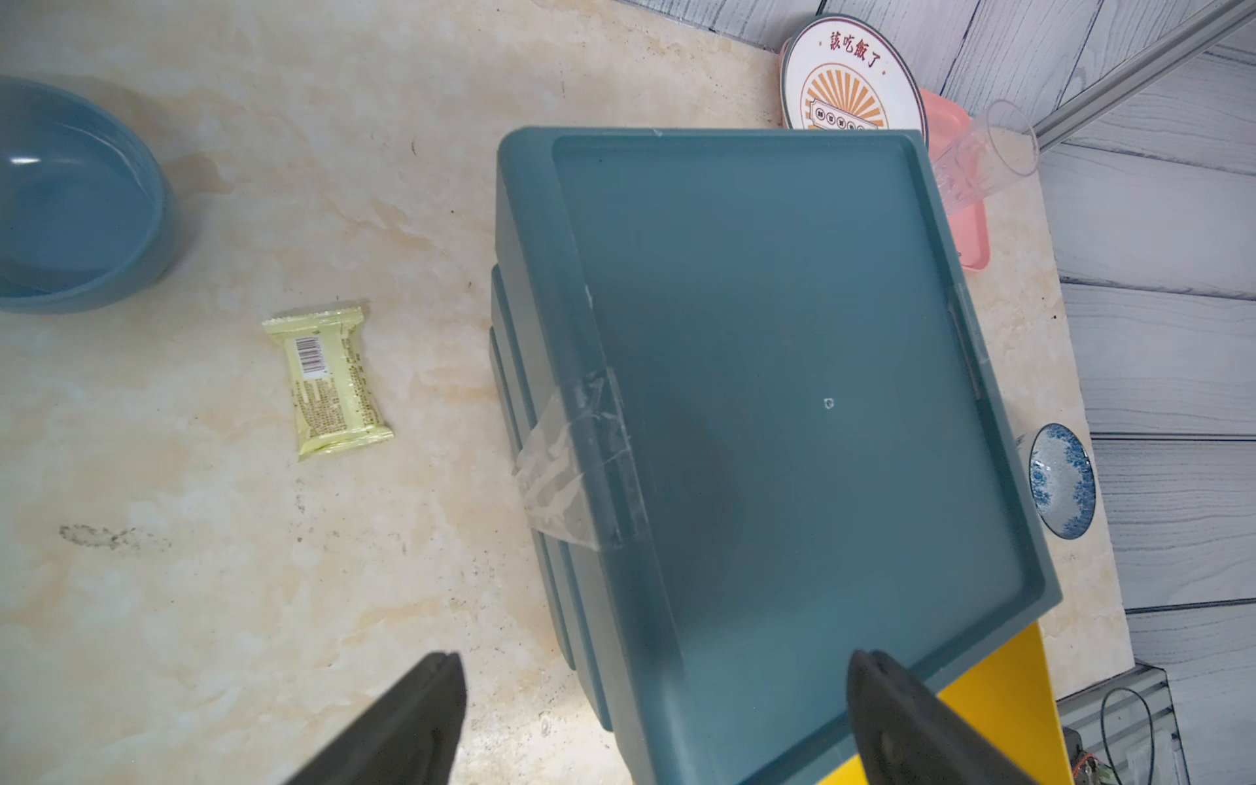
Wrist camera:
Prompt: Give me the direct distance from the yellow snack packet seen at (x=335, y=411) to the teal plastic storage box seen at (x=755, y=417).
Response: About 0.272 m

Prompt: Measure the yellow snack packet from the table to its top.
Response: About 0.018 m

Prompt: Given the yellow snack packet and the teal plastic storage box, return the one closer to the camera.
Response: The teal plastic storage box

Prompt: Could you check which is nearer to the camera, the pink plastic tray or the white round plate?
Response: The white round plate

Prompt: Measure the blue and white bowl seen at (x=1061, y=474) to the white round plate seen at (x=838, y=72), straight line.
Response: About 0.494 m

